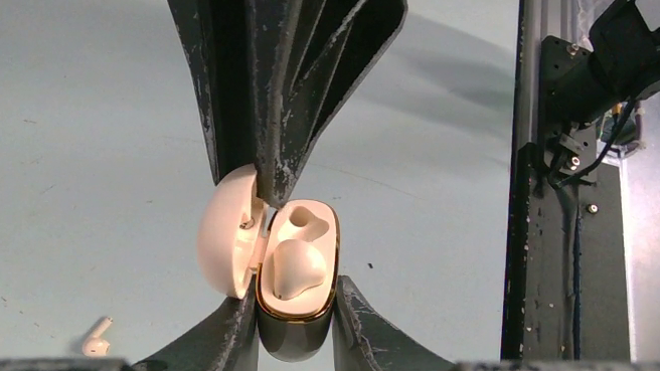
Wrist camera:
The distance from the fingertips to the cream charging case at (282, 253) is 32 millimeters.
